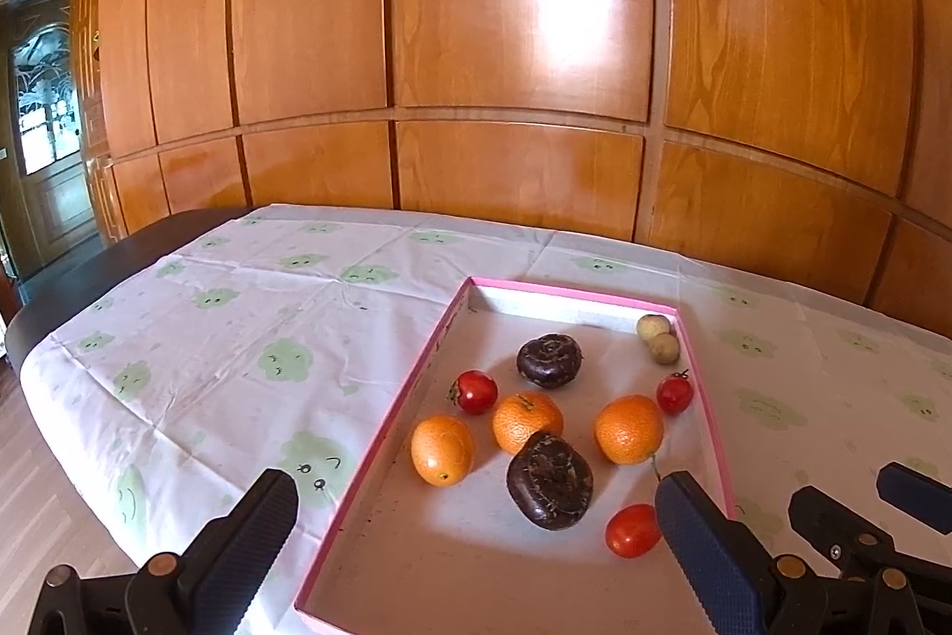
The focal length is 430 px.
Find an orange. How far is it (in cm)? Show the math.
Pixel: (523, 414)
Endpoints: (493, 432), (556, 405)
Apparent span = sqrt((556 - 493)**2 + (432 - 405)**2) = 69 px
Physical span ~ 3.7 cm
Depth = focal length * physical span / apparent span = 430 * 3.7 / 69 = 23.1 cm
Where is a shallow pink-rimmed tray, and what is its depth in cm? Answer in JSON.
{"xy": [418, 573], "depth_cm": 18.2}
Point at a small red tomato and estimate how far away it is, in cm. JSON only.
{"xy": [632, 531], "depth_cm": 17.8}
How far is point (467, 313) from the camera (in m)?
0.371
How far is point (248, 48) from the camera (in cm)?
58.1
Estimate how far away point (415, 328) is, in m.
0.359
